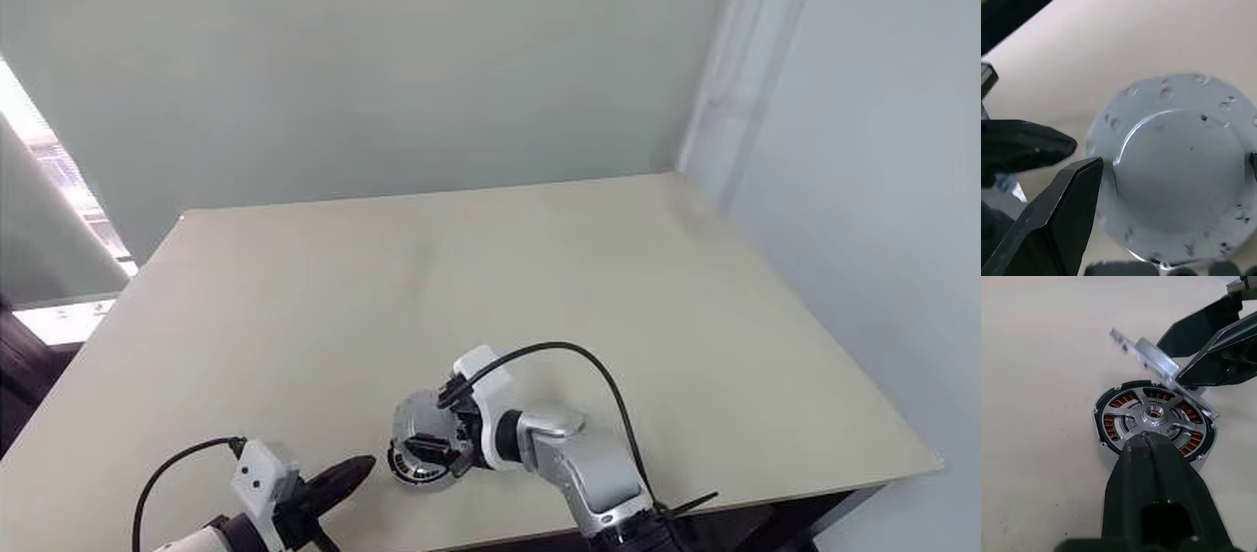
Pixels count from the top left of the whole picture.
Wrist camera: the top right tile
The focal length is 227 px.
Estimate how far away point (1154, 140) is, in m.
0.098
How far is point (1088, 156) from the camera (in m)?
0.101
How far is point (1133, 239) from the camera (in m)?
0.096
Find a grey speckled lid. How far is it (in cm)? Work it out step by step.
Position in the image: (1182, 143)
Edge pixels: (1162, 75), (1203, 261)
Apparent size = √((1203 - 1162)² + (261 - 75)²) = 190 px
True size ≈ 7.9 cm
Distance from the camera = focal length × true size / apparent size = 227 × 7.9 / 190 = 9.4 cm
